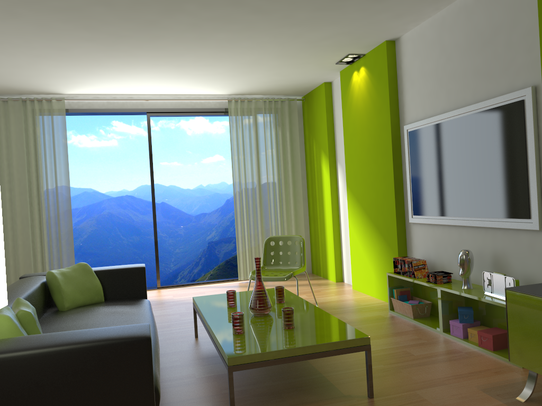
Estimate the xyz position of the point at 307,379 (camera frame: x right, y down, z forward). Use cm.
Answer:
(23, 111, 294)

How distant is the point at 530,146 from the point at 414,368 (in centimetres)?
163

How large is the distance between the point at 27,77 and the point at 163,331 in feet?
10.4

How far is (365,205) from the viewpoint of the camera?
17.1 feet

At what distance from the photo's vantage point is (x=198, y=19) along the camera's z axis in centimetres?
380

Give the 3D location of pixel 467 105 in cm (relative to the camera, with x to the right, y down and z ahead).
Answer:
(154, -76, 368)

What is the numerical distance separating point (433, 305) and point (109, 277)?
2867 millimetres

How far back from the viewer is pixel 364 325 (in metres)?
4.08

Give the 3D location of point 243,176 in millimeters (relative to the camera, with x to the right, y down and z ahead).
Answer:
(-391, -369, 6611)

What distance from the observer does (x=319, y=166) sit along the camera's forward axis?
648 cm

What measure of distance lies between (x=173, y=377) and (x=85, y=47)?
3.03 m

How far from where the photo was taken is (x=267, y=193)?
670 centimetres

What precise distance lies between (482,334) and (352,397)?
1.21 meters

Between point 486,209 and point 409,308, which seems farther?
point 409,308

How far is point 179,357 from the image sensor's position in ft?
11.6

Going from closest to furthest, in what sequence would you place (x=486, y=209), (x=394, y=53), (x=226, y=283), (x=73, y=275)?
(x=486, y=209) < (x=73, y=275) < (x=394, y=53) < (x=226, y=283)

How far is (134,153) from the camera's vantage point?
484 inches

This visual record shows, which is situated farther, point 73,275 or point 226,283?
point 226,283

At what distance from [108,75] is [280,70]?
1.95 meters

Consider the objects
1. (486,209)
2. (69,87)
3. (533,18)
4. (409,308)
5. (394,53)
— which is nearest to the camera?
(533,18)

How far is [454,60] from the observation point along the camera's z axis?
379 centimetres

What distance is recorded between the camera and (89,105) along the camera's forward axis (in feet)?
20.4
